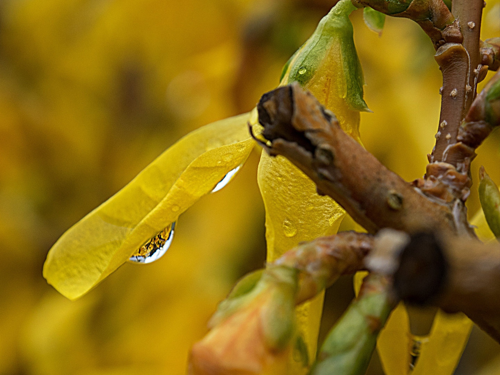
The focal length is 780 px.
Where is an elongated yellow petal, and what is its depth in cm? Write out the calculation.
Location: (145, 205)
Endpoints: (51, 283), (249, 118)
Span in pixels = sqrt((249 - 51)^2 + (283 - 118)^2) = 258 px
Actual span: about 2.0 cm
Distance = focal length * actual span / span in pixels = 780 * 2.0 / 258 = 6.0 cm
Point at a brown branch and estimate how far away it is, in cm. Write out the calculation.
Location: (346, 166)
Endpoints: (259, 103), (472, 235)
Span in pixels = sqrt((472 - 259)^2 + (235 - 103)^2) = 251 px
Actual span: about 1.5 cm
Distance = focal length * actual span / span in pixels = 780 * 1.5 / 251 = 4.7 cm
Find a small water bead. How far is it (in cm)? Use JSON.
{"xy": [154, 246], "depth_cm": 6.2}
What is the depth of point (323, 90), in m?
0.061
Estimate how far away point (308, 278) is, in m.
0.043
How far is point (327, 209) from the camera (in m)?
0.061
